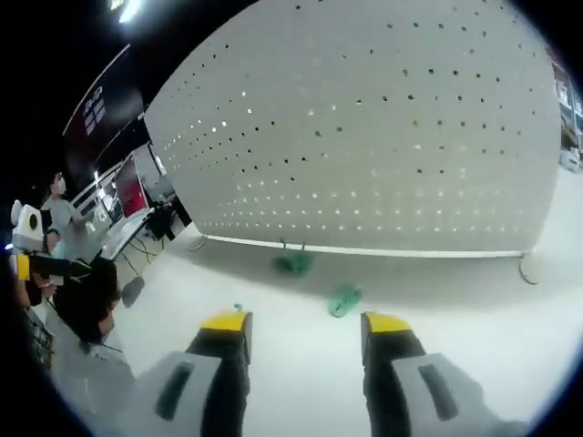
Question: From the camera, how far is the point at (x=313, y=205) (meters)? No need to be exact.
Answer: Depth: 0.25 m.

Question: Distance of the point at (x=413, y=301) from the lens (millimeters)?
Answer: I'd say 183 mm.

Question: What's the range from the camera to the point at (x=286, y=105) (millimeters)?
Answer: Close to 181 mm.

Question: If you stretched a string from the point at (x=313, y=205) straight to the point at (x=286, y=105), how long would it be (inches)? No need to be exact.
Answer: Best guess: 5 in.

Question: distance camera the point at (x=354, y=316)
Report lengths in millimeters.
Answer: That's 197 mm.

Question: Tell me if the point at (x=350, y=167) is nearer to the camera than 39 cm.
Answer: Yes

